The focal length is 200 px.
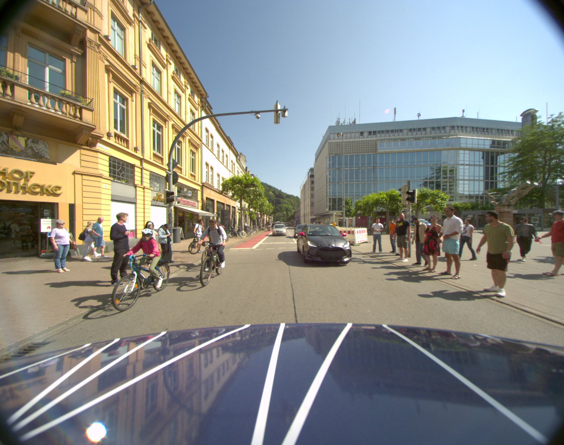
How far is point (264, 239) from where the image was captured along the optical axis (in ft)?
67.2

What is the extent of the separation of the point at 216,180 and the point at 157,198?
44.0 feet

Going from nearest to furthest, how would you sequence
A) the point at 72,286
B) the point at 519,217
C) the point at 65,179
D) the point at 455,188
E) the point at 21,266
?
the point at 72,286, the point at 21,266, the point at 65,179, the point at 519,217, the point at 455,188

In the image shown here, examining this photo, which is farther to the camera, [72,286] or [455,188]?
[455,188]

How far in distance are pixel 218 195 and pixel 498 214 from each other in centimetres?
3594

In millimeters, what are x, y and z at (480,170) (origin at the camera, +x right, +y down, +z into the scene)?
(54808, -14932, 54977)

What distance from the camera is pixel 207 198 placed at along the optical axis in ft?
78.4

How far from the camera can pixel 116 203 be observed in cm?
1093

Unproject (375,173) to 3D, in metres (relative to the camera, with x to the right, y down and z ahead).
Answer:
(26.76, -14.88, 57.41)

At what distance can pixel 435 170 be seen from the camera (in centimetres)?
5538

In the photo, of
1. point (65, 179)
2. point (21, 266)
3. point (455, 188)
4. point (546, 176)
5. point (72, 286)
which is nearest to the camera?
point (72, 286)

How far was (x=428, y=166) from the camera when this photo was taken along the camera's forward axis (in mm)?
54943

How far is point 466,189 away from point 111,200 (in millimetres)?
75718

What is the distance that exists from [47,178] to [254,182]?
1563 centimetres

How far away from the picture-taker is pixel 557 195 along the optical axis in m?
34.9

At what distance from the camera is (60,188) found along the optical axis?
8535mm

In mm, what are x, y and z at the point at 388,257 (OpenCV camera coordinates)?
(4954, 1548, 9314)

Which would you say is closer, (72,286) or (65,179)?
(72,286)

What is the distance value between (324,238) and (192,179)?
56.4ft

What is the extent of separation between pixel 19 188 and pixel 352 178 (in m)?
60.7

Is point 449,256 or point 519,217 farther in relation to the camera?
point 519,217

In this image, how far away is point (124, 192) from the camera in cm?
1146

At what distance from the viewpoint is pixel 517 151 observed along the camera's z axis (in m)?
39.1
